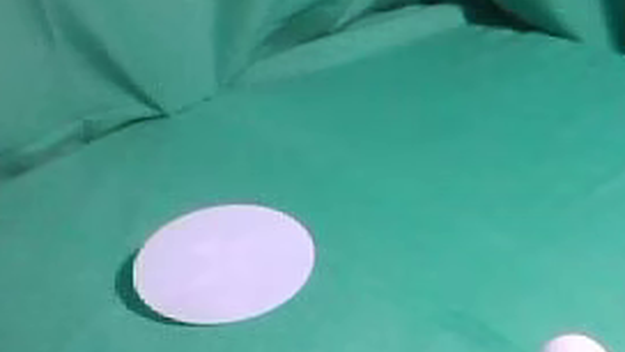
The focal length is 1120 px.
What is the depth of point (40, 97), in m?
0.906
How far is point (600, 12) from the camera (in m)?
1.005
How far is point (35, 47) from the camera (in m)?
0.881
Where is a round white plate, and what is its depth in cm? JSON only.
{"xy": [221, 263], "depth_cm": 75.9}
